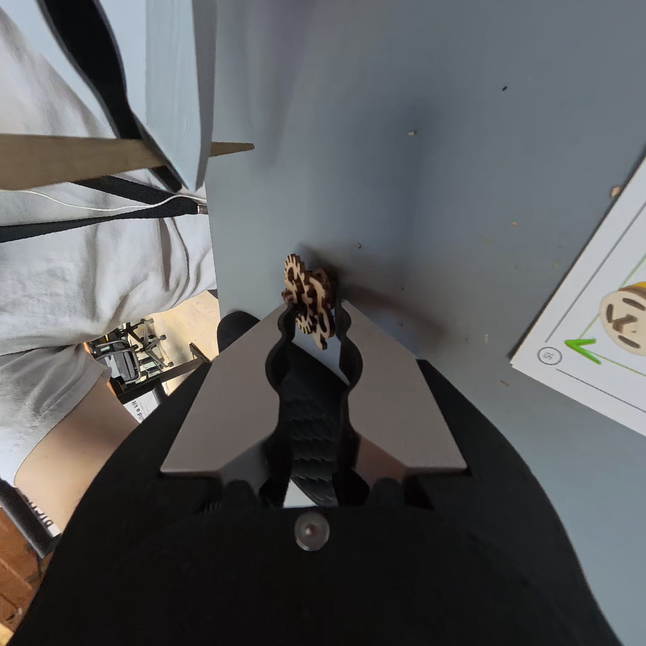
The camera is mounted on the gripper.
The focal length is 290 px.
- Please give distance of the point at 382,73 from the point at 16,288. In m, please. Use a full sentence.
- The distance from the point at 382,73 to the point at 16,288 is 0.330 m.
- The point at 378,276 — depth, in m? Use a full sentence.
- The camera's distance to the point at 378,276 comes out to 0.143 m.
- Who's closer to the camera, the point at 263,426 or the point at 382,73? Use a full sentence.
- Comparing the point at 263,426 with the point at 382,73, the nearer to the camera is the point at 263,426.
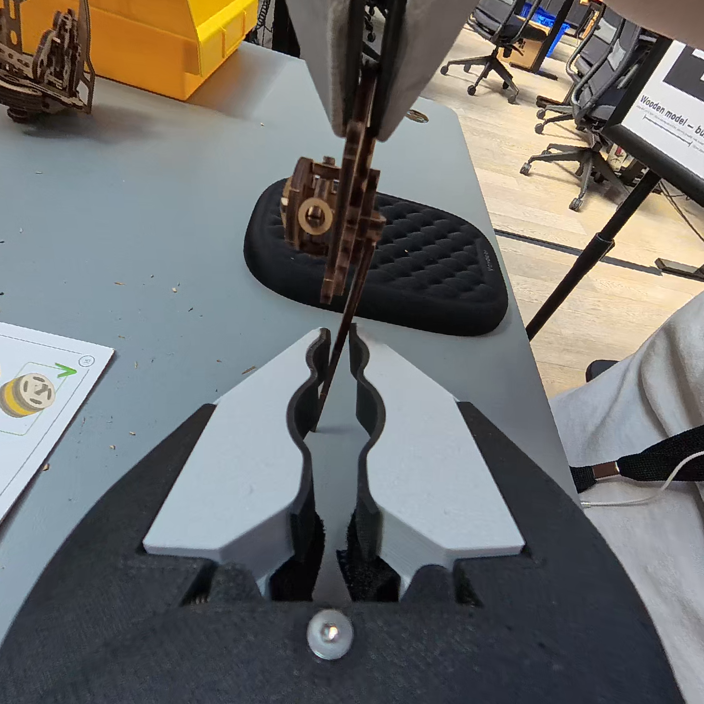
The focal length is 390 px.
- Please give distance of the point at 104,244 from the point at 370,123. In m, please. Use a full sentence.
- The distance from the point at 104,244 to the point at 370,123 is 0.203 m.
- The point at 370,123 — depth, in m? Use a full sentence.
- The camera's distance to the point at 370,123 comes out to 0.091 m.
- Who's closer to the camera, the point at 41,340 or the point at 174,188? Use a full sentence.
- Comparing the point at 41,340 with the point at 174,188, the nearer to the camera is the point at 41,340.
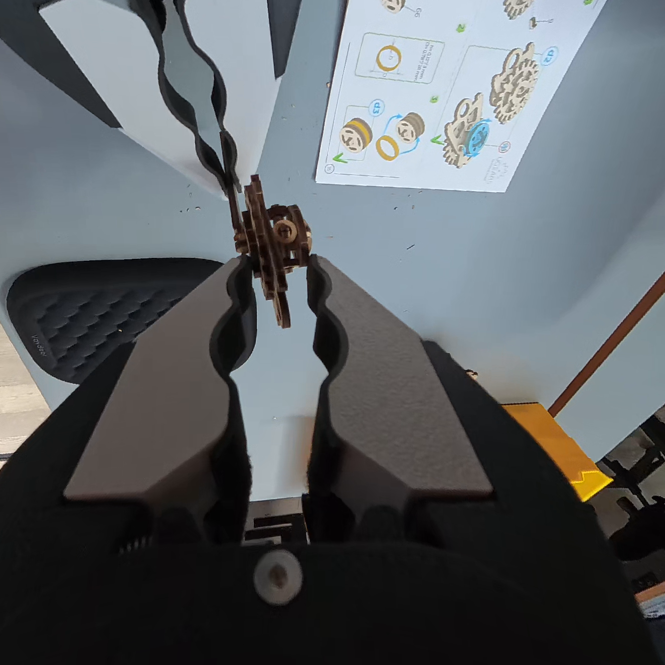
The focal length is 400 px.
- Please give distance of the point at 355,153 from the point at 385,368. In m, please. Use a full sentence.
- The distance from the point at 355,153 to the point at 385,368 is 0.208 m.
- The point at 457,176 — depth, in m? Use a full sentence.
- The camera's distance to the point at 457,176 comes out to 0.286 m.
- Who's closer to the camera, the point at 559,12 or the point at 192,357? Use a full sentence.
- Comparing the point at 559,12 with the point at 192,357, the nearer to the camera is the point at 192,357.
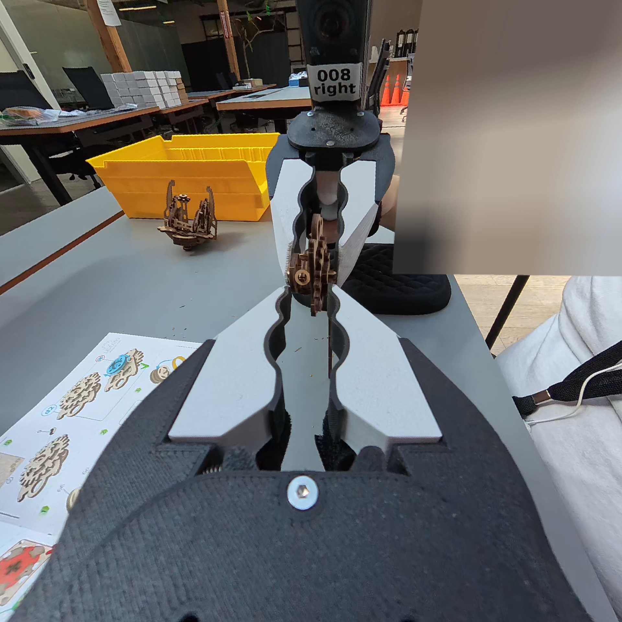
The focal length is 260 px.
- Please give distance of the point at 317,167 from the point at 162,132. In m, please. Use a full sentence.
- The distance from the point at 317,167 to the point at 162,132 is 3.683 m.
- The point at 140,200 — depth, in m? Use a full sentence.
- The camera's distance to the point at 140,200 comes out to 0.472 m.
- Who's closer to the camera, the point at 579,523 or the point at 15,48? Use a full sentence.
- Comparing the point at 579,523 with the point at 15,48, the nearer to the camera is the point at 579,523.
